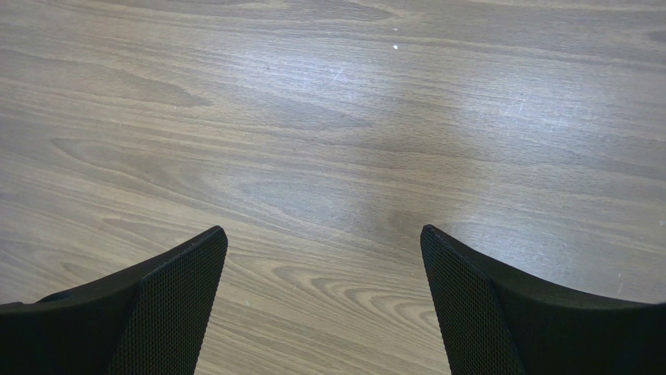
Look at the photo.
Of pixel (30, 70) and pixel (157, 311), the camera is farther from pixel (30, 70).
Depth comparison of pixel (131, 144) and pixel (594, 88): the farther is pixel (131, 144).
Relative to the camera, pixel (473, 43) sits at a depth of 21.5 cm.
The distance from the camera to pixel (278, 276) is 29.3 cm.
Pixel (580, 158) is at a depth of 21.1 cm.
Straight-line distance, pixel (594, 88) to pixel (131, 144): 36.1 cm.
